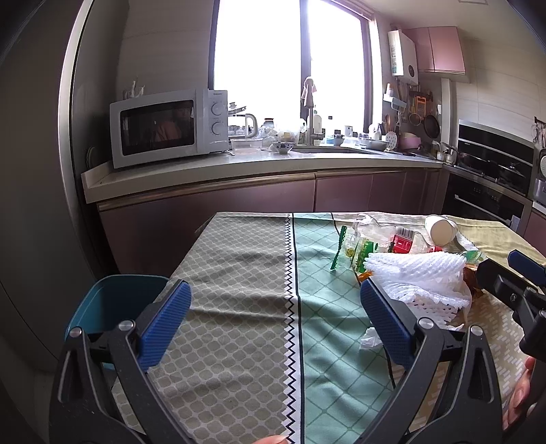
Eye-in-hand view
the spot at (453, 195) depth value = 1228 mm
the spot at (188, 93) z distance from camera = 582 mm
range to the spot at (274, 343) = 175 mm
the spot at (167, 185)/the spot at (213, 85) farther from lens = The spot at (213, 85)
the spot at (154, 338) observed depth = 64 mm
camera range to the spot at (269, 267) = 285 mm
